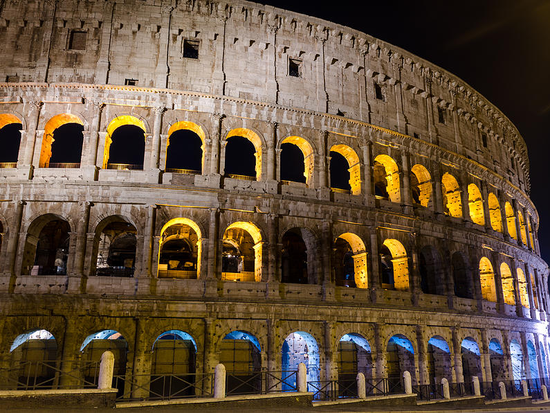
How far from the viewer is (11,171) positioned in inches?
823

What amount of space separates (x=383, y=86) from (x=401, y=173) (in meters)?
5.11

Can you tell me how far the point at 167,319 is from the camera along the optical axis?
19.7m

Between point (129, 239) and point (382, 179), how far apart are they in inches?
635

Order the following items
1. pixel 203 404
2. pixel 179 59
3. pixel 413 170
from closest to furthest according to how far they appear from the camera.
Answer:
1. pixel 203 404
2. pixel 179 59
3. pixel 413 170

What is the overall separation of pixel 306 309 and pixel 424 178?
11291 mm

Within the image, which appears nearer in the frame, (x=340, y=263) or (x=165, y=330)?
(x=165, y=330)

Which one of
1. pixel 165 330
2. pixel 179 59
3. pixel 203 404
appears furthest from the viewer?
pixel 179 59

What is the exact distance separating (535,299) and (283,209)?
2198 centimetres

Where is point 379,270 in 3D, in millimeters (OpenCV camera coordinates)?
(5105, 3127, 23780)

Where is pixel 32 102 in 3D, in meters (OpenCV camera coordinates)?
(-10.84, -4.62, 21.82)

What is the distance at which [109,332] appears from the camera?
2064 centimetres

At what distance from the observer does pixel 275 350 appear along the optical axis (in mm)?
20407

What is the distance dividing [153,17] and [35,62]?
5.80 metres

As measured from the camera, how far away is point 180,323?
64.8 ft

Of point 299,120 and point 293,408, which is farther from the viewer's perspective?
point 299,120

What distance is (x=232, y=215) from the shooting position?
21.6 meters

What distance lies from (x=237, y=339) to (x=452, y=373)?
10987mm

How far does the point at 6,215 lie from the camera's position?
20.3m

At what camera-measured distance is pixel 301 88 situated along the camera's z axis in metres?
24.7

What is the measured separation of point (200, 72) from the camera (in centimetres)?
2318

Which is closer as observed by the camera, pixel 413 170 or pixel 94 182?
pixel 94 182

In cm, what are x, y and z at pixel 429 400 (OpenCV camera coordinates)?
(661, 828, 2083)
